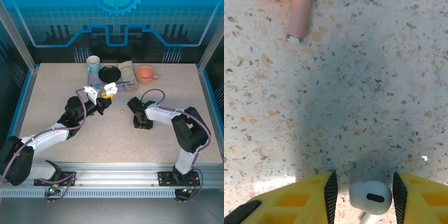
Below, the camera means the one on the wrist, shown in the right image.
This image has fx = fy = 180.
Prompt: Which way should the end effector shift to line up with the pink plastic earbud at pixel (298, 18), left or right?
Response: left

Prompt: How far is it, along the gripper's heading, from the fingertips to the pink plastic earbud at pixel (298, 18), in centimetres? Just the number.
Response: 1.0

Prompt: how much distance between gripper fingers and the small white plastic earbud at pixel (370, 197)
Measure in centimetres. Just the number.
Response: 1.0

